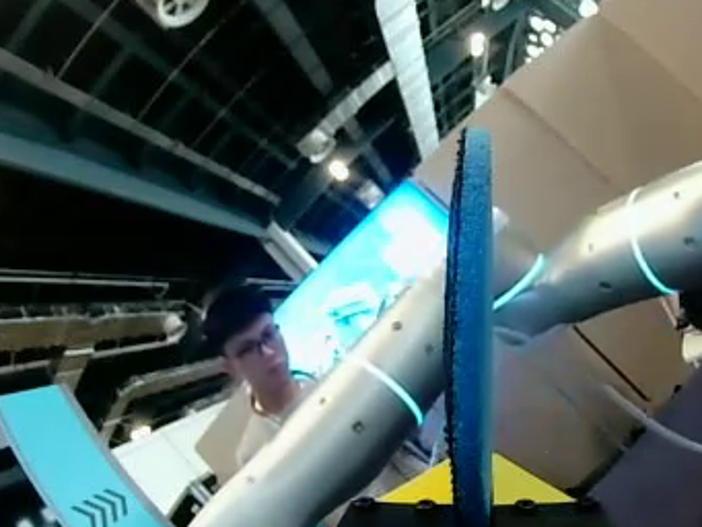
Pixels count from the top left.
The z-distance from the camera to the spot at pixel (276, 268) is 723 centimetres.
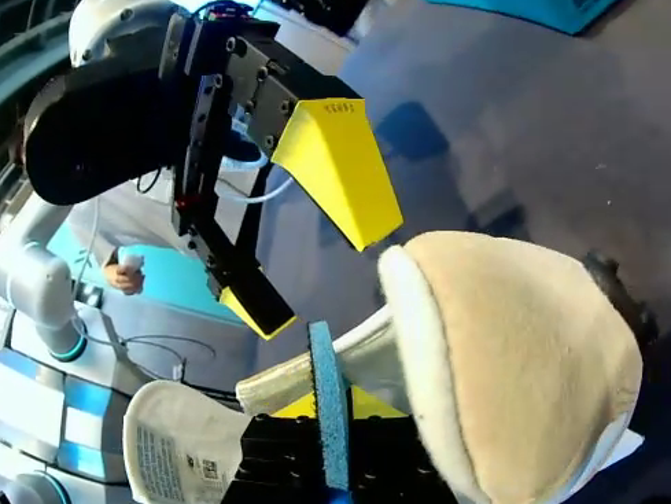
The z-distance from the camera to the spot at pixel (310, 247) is 39 centimetres.
